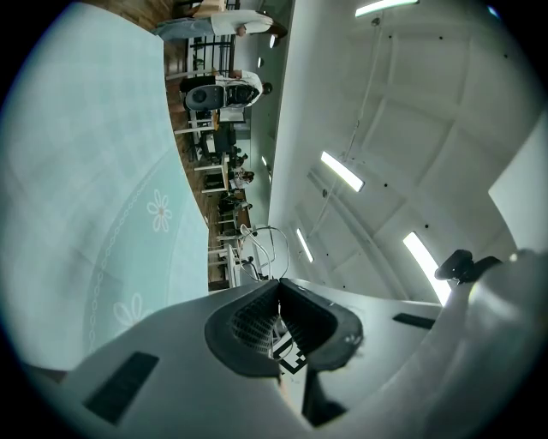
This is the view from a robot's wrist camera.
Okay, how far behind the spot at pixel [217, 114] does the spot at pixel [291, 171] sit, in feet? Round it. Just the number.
7
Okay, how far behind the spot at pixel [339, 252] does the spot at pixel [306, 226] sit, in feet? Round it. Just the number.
4
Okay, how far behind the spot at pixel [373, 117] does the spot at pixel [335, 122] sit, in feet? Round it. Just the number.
3
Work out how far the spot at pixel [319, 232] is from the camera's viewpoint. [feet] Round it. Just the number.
14
